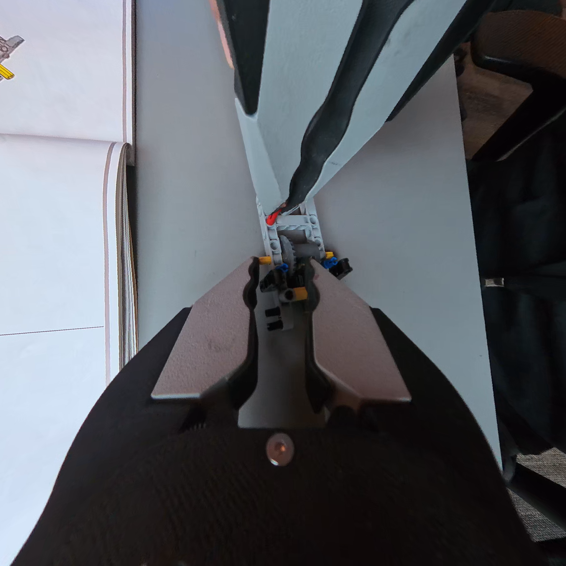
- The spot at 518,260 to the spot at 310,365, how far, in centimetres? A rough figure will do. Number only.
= 24
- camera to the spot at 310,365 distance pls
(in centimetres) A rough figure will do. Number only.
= 7
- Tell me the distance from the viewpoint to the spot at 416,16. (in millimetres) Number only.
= 67
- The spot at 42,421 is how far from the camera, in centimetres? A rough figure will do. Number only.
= 12
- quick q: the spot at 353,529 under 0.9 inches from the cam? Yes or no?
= No.
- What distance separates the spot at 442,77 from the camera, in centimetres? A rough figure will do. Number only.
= 23
